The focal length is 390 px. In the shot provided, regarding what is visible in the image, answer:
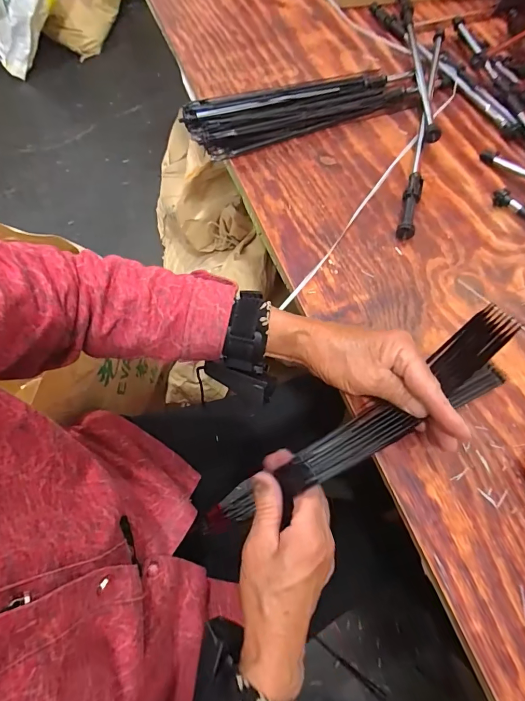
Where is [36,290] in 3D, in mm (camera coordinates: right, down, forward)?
(-163, -44, 280)

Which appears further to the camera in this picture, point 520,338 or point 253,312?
point 520,338

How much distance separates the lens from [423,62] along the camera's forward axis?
58.9cm

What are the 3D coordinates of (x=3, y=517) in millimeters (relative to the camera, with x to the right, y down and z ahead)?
(-149, 97, 223)

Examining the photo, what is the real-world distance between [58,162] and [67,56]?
895 mm

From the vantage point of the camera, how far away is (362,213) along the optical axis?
18.56 inches

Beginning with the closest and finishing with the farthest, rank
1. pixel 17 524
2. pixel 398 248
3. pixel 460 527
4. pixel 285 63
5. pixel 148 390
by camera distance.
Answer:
1. pixel 17 524
2. pixel 460 527
3. pixel 398 248
4. pixel 285 63
5. pixel 148 390

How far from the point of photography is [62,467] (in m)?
0.286

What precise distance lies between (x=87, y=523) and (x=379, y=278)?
0.365 meters

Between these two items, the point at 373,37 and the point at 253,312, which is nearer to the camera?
the point at 253,312

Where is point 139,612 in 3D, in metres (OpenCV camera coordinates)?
(-0.095, 0.201, 0.298)

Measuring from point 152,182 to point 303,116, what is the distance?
1254mm

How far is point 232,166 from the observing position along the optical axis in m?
0.510

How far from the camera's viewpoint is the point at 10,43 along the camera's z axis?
188.5 centimetres

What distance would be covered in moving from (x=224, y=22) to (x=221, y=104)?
248mm

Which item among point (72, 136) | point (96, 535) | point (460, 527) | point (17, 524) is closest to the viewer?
point (17, 524)

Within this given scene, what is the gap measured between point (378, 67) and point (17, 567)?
754 millimetres

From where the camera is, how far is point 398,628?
0.911 metres

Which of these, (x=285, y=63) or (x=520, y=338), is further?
(x=285, y=63)

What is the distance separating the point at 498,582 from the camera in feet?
1.028

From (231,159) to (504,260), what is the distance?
0.359m

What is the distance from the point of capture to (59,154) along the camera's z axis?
1769 millimetres

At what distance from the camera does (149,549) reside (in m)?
0.384
